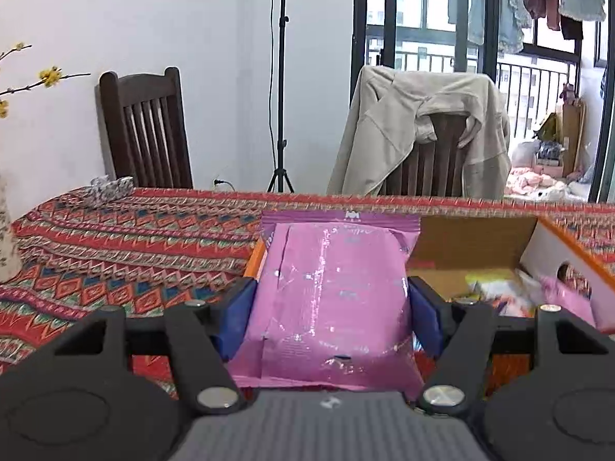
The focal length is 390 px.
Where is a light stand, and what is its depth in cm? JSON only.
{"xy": [284, 26], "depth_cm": 161.5}
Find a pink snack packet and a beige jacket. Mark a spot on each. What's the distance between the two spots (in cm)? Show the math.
Pink snack packet: pixel (331, 290), depth ≈ 13.4 cm
Beige jacket: pixel (419, 124), depth ≈ 118.2 cm
Offset across the image ≈ 36.2 cm
Depth offset = 118.2 − 13.4 = 104.8 cm
Straight-line distance = √(offset across the image² + depth offset²) = √(36.2² + 104.8²) = 110.9 cm
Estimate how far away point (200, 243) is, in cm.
48.8
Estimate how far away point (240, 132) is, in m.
1.907
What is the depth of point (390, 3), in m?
1.816
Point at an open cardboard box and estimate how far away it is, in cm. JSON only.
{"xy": [595, 282], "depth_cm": 30.4}
